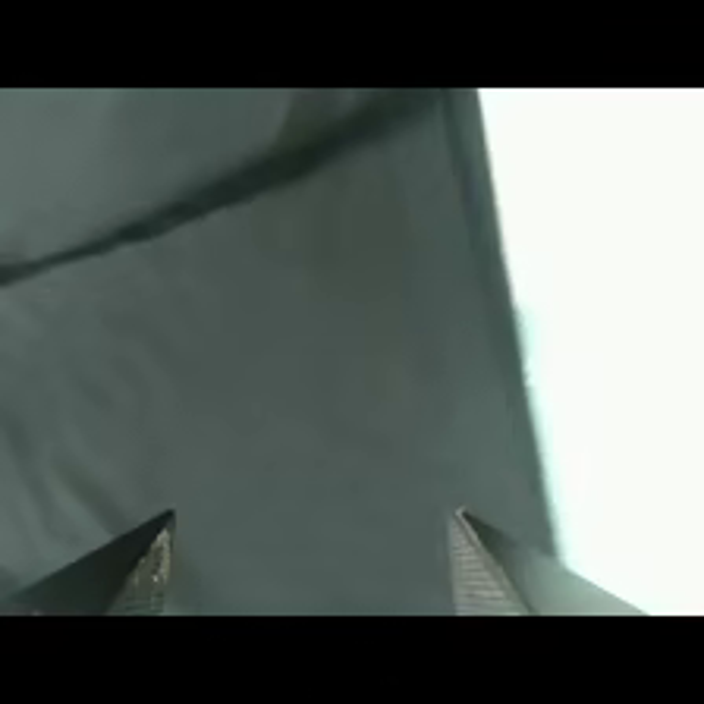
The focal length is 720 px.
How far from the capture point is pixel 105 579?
0.147 meters

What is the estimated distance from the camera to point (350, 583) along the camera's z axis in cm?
28.3

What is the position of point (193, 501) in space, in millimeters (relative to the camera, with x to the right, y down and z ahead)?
(-53, 52, 339)

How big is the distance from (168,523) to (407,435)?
9.4cm

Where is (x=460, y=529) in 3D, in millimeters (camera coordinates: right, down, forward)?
(40, 36, 185)

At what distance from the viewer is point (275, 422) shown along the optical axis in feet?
0.944

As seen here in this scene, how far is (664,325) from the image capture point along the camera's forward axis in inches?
7.13

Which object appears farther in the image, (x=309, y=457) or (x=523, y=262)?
(x=309, y=457)

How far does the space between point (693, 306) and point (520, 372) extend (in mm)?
50

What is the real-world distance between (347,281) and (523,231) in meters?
0.066

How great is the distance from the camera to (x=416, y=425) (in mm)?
241

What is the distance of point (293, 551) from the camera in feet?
0.987

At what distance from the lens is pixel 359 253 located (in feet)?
0.782

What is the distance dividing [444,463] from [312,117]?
12.2 cm

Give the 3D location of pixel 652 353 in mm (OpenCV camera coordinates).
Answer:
(88, -10, 184)

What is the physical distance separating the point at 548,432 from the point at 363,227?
0.087m

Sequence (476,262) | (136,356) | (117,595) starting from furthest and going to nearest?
(136,356) > (476,262) > (117,595)

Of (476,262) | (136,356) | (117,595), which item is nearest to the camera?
(117,595)

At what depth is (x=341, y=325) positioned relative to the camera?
25.2 cm

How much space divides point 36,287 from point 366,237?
7.74 inches

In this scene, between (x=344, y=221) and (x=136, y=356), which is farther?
(x=136, y=356)

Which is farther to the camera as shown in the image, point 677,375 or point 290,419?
point 290,419

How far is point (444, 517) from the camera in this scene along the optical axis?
9.60 inches
